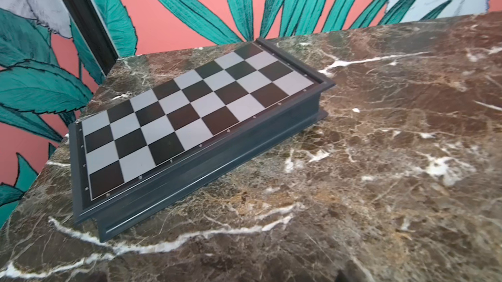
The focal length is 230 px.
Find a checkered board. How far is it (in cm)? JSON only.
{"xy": [164, 122], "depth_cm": 23.6}
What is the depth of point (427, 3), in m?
0.351
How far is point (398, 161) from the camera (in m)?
0.204
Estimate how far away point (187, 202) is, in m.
0.218
